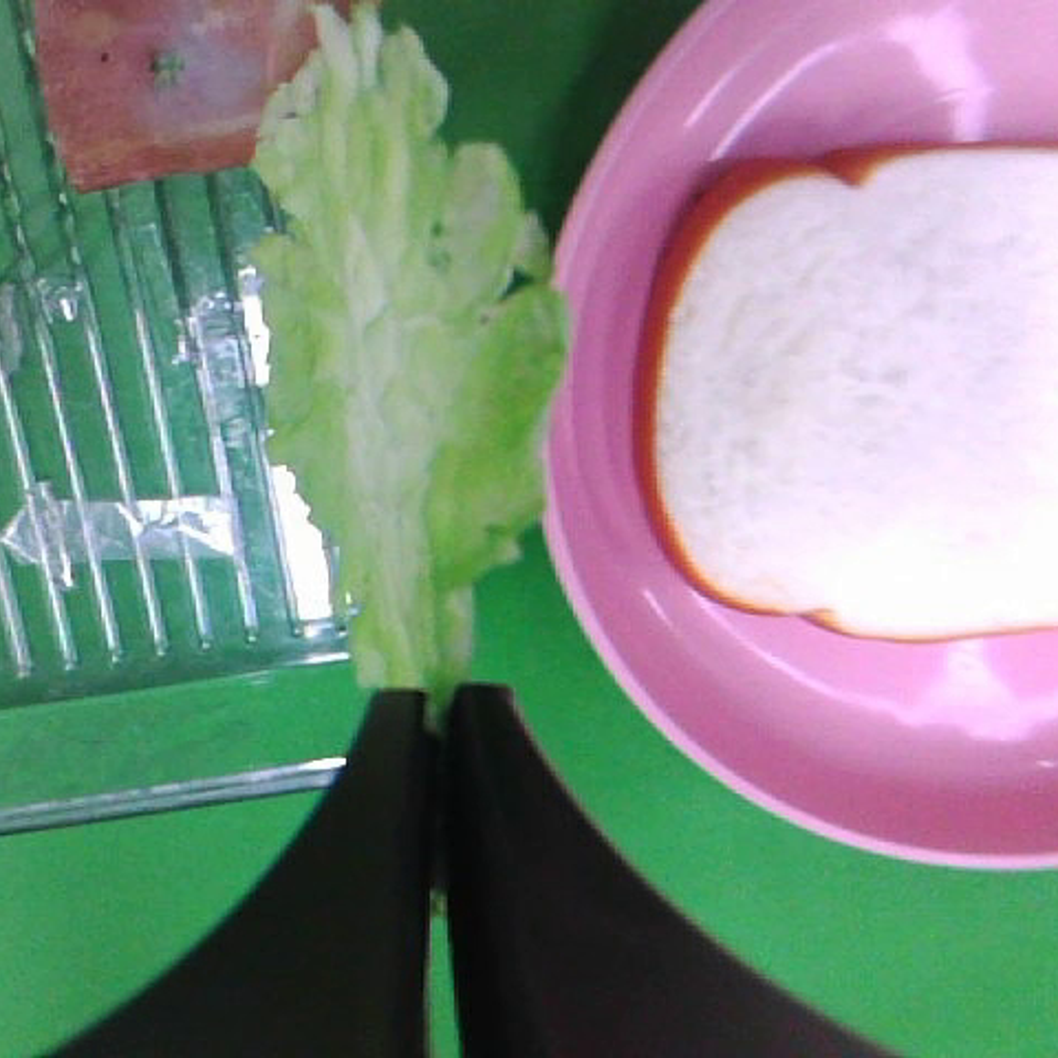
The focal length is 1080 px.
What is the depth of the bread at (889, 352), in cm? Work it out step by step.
True size ≈ 9.8 cm
Endpoints: (889, 150), (889, 635)
Apparent size = 635 - 150 = 485 px
Distance = focal length × true size / apparent size = 1080 × 9.8 / 485 = 21.8 cm
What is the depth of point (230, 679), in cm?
26.2
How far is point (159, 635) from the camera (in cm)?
25.9
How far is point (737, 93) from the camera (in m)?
0.21
